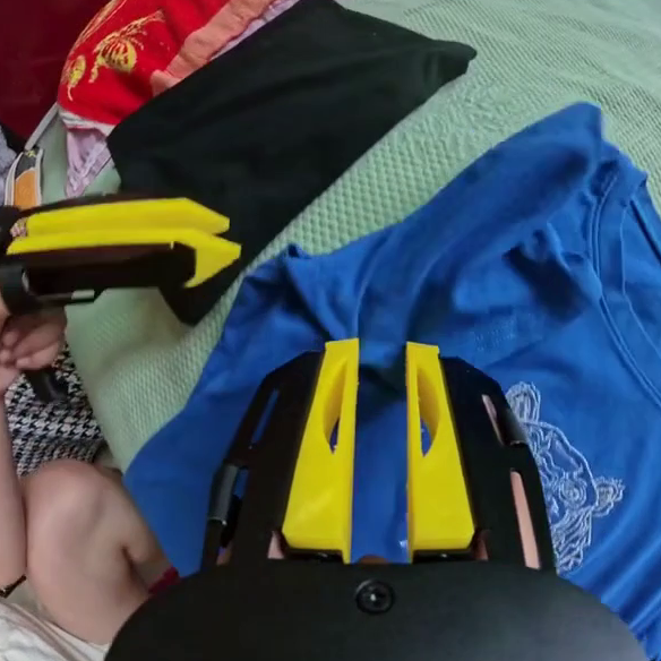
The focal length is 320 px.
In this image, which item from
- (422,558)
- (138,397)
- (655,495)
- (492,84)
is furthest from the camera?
(138,397)

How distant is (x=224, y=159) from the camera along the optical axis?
0.772ft

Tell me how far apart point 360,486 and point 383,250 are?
0.14m

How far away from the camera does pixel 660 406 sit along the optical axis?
0.12 m

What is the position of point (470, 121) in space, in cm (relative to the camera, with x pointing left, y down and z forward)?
(-9.7, -16.0, 19.5)

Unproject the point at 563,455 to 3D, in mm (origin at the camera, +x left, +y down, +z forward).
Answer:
(-131, 71, 139)

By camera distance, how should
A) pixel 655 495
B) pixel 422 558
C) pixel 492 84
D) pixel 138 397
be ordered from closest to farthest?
1. pixel 422 558
2. pixel 655 495
3. pixel 492 84
4. pixel 138 397

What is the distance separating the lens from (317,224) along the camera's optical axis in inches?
8.29

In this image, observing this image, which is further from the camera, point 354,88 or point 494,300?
point 354,88

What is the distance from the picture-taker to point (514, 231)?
0.14 metres

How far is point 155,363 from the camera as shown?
0.26 meters

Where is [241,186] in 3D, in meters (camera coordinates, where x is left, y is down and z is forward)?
(0.069, -0.107, 0.224)

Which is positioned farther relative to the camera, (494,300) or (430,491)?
(494,300)

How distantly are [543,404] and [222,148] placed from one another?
0.30 metres

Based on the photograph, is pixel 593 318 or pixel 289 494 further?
pixel 593 318

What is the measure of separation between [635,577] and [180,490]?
339 millimetres

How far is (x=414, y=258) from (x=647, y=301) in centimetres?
15.2

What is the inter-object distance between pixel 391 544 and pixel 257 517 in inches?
5.58

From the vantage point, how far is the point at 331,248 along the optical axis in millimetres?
205

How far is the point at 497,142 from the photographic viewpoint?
18.4 centimetres

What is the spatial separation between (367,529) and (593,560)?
5.99 inches

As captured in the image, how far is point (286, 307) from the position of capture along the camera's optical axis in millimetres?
192

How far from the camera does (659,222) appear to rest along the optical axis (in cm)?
13.2
